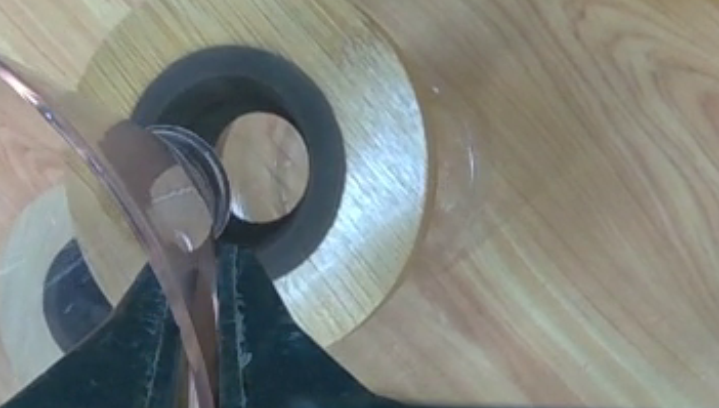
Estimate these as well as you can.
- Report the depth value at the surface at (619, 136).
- 33.1 cm
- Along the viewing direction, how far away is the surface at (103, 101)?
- 22.0 cm
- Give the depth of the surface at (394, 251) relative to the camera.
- 20.6 cm
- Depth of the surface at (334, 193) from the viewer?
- 20.8 cm
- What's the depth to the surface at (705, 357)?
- 32.7 cm
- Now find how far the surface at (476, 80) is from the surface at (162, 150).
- 17.5 cm
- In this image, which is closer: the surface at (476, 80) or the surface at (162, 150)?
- The surface at (162, 150)
